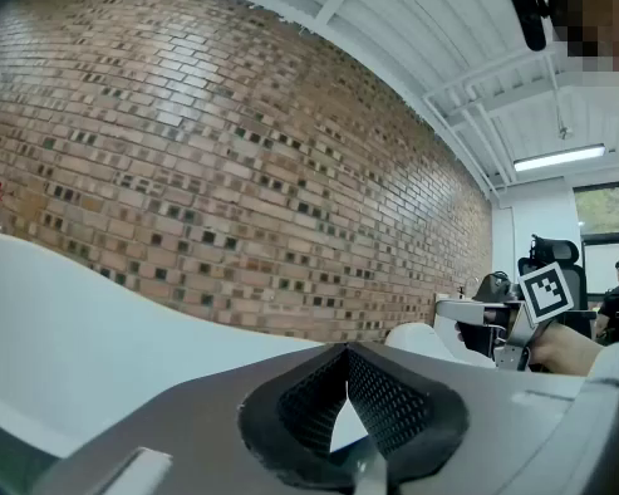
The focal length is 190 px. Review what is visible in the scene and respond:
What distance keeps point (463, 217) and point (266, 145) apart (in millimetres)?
2055

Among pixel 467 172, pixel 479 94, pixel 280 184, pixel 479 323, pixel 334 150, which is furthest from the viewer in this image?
pixel 467 172

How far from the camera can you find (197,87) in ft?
2.152

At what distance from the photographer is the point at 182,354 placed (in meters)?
0.588

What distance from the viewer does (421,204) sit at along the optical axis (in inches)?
50.22

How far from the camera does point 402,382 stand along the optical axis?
58 millimetres

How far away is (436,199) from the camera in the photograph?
1379 millimetres

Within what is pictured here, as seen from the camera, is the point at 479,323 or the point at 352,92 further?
the point at 352,92

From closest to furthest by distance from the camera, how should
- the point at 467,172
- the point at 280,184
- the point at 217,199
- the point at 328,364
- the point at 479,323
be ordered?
the point at 328,364 → the point at 479,323 → the point at 217,199 → the point at 280,184 → the point at 467,172

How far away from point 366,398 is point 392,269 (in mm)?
1146

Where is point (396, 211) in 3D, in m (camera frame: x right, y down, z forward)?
(0.562, -0.235, 1.141)

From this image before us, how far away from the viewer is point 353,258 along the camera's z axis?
3.238 ft

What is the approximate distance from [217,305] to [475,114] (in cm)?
259.7

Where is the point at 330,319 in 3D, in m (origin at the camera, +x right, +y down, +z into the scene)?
(0.102, 0.367, 0.924)

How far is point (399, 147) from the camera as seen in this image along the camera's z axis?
46.94 inches

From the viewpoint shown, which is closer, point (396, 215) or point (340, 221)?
point (340, 221)

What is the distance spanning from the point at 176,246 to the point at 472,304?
86.3 centimetres

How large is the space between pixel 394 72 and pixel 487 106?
1016mm

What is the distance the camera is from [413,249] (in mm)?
1214

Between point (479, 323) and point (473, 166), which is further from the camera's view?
point (473, 166)

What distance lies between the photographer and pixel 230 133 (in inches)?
28.82

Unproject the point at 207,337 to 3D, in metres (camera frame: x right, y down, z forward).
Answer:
(-0.387, 0.334, 0.649)

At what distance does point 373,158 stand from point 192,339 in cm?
130.0
